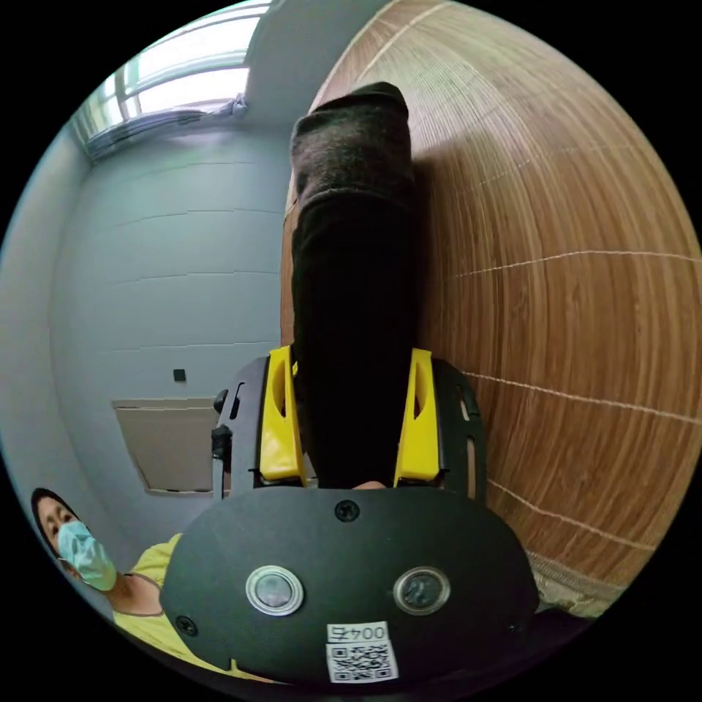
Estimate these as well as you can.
In this image, the depth of pixel 341,531 is roughly 40 millimetres.
Pixel 346,526 lies at roughly 41 millimetres from the camera.
As the crow flies, pixel 508,504 to pixel 341,531 is 115 millimetres.
The z-distance from the camera to pixel 508,504 is 81 millimetres.
